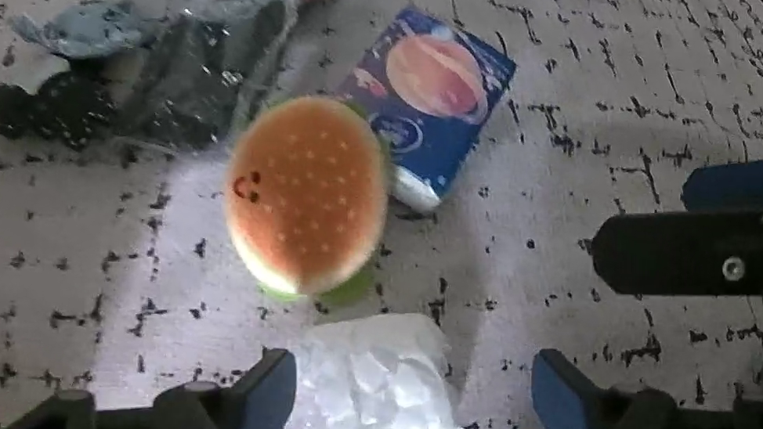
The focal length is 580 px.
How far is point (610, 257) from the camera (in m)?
0.11
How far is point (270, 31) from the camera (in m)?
0.20
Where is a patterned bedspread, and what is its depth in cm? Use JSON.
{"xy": [34, 269], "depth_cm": 18.1}
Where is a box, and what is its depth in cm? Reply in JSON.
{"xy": [425, 86], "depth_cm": 20.6}
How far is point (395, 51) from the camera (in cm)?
20.9
